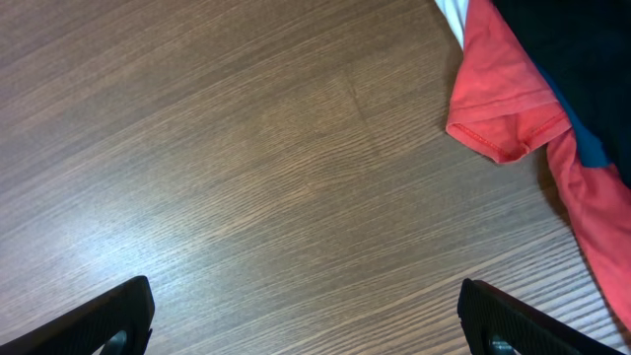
Check whether the black garment located at column 573, row 33 sits less than 18 inches away from the jaw tips. Yep.
